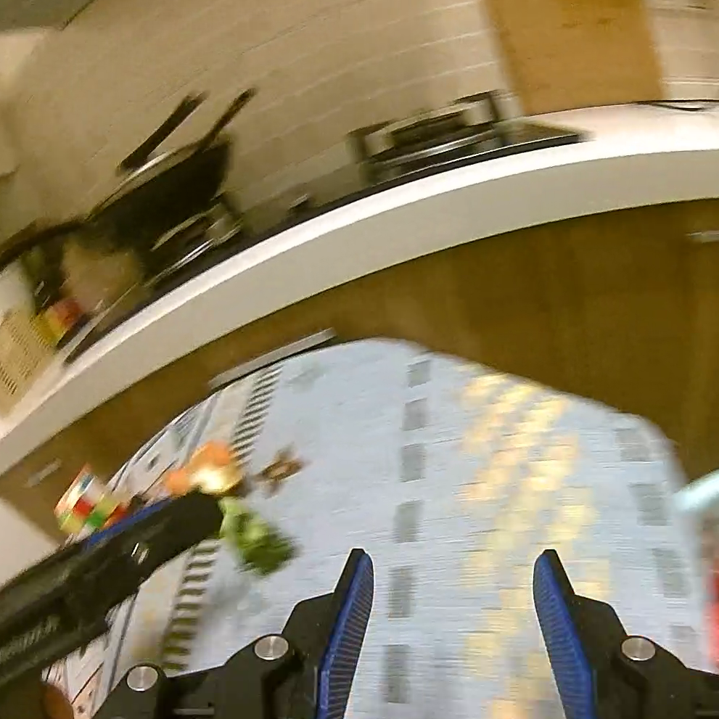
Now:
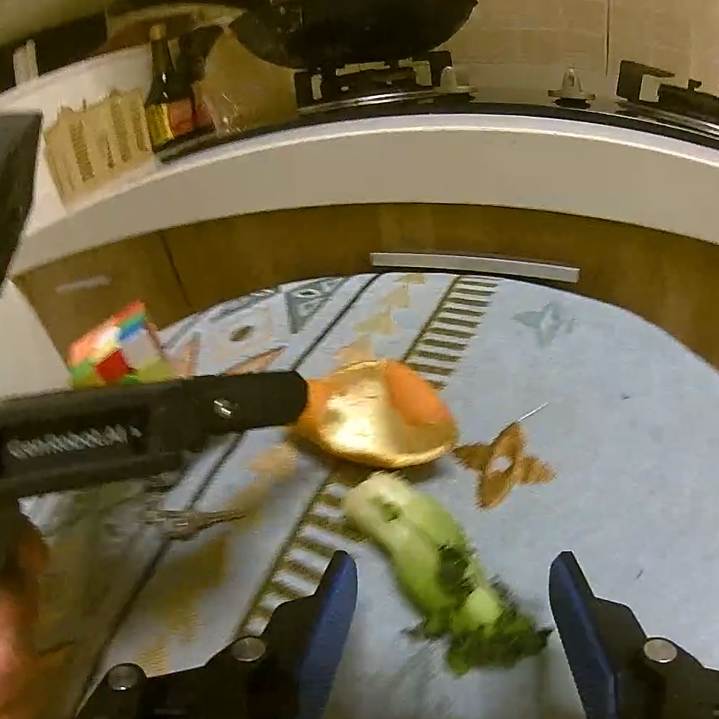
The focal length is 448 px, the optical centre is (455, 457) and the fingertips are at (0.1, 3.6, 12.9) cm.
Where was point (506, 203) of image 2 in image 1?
[265, 313]
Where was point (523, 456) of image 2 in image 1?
[289, 463]
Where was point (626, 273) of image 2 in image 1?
[362, 312]
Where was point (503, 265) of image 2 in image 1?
[285, 350]
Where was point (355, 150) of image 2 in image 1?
[180, 316]
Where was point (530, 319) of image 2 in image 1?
[300, 379]
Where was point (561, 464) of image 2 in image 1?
[307, 458]
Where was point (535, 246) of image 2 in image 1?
[299, 327]
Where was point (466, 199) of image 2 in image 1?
[249, 320]
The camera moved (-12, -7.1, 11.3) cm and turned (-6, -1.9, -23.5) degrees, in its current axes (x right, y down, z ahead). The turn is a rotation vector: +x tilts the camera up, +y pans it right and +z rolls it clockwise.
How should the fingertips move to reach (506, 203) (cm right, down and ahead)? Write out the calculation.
In image 1: (265, 313)
Lens distortion: too large to triangulate
Estimated depth ≈ 24.0 cm
Right of the camera ≈ 3.1 cm
Down from the camera ≈ -15.5 cm
From the fingertips = (right, down, depth) − fingertips = (3.1, -15.5, 24.0) − (0.1, 3.6, 12.9) = (3.0, -19.1, 11.1) cm
Between the fingers? no
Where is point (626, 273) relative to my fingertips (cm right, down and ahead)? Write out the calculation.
In image 1: (362, 312)
Lens distortion: too large to triangulate
Estimated depth ≈ 26.5 cm
Right of the camera ≈ 11.4 cm
Down from the camera ≈ -12.3 cm
From the fingertips = (right, down, depth) − fingertips = (11.4, -12.3, 26.5) − (0.1, 3.6, 12.9) = (11.3, -15.9, 13.6) cm
Between the fingers? no
